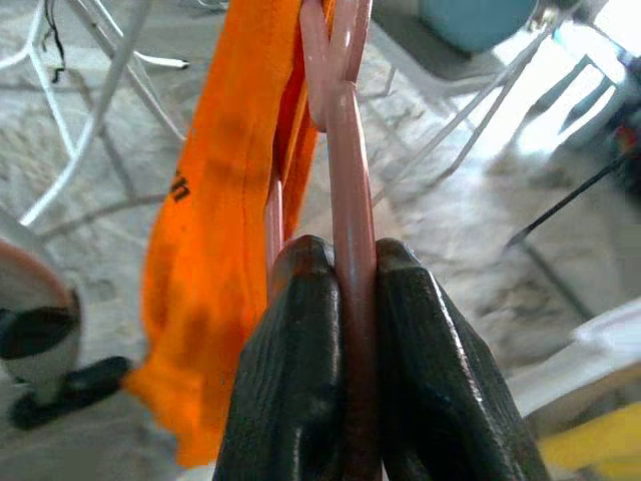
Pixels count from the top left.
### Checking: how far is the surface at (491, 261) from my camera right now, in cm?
115.3

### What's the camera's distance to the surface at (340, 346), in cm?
6.0

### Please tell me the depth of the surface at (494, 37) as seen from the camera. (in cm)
92.8

